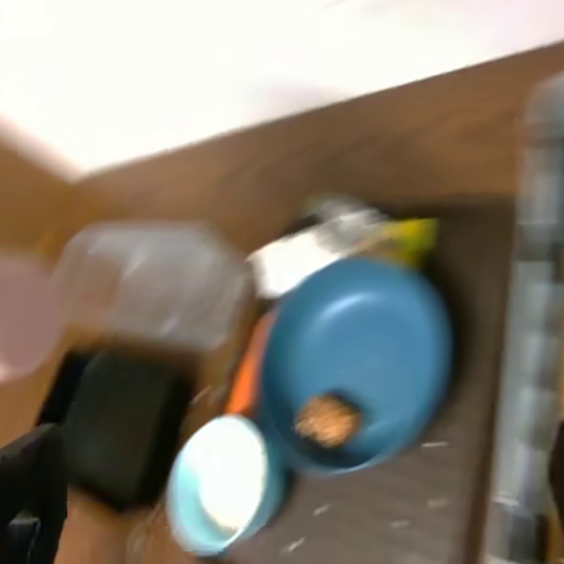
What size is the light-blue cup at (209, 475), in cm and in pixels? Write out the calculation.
True size ≈ 11.6 cm
Edge pixels: (185, 444), (254, 532)
Size in the image = sqrt((254 - 185)^2 + (532 - 444)^2) = 112 px
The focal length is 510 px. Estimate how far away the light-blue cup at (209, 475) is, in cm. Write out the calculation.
Distance from the camera = focal length * true size / size in the image = 510 * 11.6 / 112 = 52.8 cm
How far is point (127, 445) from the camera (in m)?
0.659
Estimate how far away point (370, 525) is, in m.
0.437
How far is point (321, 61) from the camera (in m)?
0.642
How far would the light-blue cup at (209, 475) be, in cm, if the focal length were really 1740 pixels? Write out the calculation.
Distance from the camera = focal length * true size / size in the image = 1740 * 11.6 / 112 = 180.2 cm
